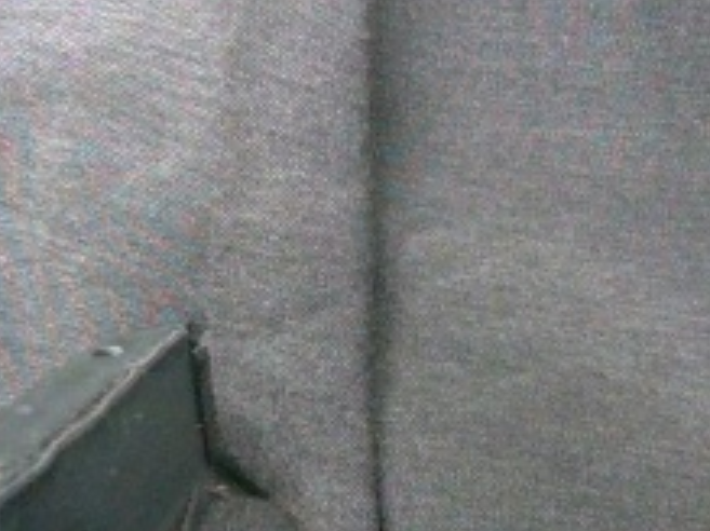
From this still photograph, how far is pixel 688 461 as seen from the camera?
8.5 centimetres

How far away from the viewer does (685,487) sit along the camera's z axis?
3.32 inches

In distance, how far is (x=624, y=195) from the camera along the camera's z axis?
100mm

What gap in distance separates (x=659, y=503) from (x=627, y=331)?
0.023 metres

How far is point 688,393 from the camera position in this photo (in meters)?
0.088

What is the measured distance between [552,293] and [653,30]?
0.047 meters

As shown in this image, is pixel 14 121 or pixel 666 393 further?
pixel 14 121

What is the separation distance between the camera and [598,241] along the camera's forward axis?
9.8 cm

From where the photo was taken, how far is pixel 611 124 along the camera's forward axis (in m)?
0.105

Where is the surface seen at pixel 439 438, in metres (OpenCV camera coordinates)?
(0.012, 0.024, 0.096)

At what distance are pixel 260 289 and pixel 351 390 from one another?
2.0 cm

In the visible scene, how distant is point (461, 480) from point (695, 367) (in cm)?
3.5

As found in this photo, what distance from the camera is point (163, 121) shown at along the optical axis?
129mm

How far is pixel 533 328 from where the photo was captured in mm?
96

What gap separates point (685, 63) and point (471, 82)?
0.114ft

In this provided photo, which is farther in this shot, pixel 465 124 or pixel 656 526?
pixel 465 124

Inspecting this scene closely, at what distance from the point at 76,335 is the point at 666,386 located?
90 mm

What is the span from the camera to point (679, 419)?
0.087 meters

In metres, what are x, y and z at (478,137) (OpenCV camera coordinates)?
(0.020, -0.021, 0.114)

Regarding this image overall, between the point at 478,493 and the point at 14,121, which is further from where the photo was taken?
the point at 14,121

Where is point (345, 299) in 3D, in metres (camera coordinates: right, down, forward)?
(-0.001, 0.005, 0.105)
